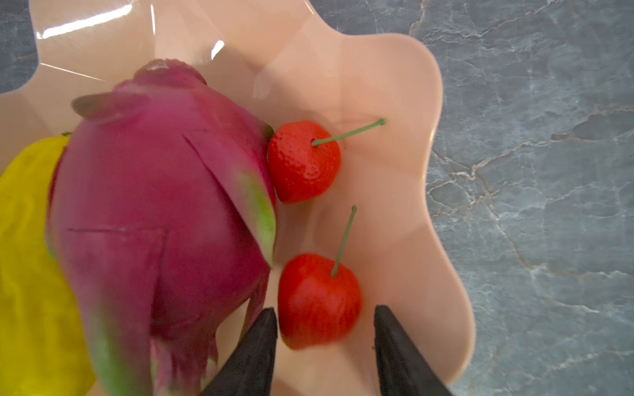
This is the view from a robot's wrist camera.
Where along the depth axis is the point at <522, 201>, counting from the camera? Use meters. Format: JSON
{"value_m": 0.144}

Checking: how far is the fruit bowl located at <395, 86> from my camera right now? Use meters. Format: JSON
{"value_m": 0.092}

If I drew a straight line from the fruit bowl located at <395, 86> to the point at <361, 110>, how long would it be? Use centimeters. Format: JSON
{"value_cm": 1.8}

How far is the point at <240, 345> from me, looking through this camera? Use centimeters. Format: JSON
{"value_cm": 7.2}

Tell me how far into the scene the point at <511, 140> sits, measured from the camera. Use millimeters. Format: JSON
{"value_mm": 147}

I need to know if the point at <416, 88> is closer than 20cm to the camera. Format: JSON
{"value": true}

